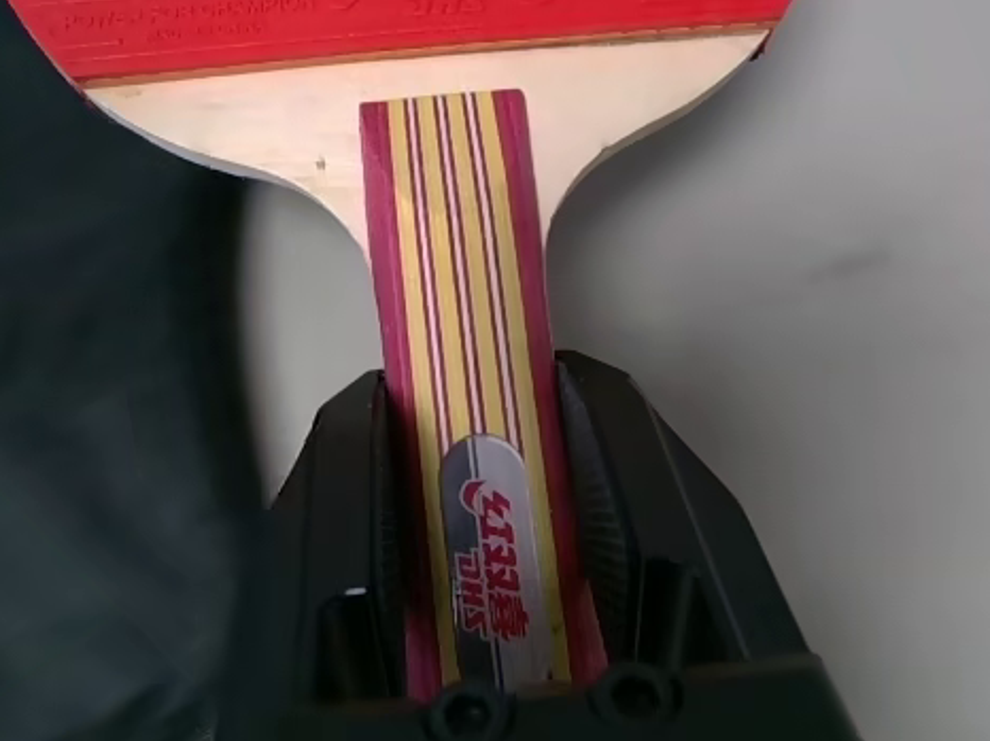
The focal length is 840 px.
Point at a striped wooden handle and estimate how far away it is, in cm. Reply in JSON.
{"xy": [498, 614], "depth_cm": 11.6}
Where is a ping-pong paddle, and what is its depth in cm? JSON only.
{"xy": [408, 26], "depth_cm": 13.4}
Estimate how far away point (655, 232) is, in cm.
18.5
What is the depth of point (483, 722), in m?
0.067
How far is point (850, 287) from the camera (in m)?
0.180
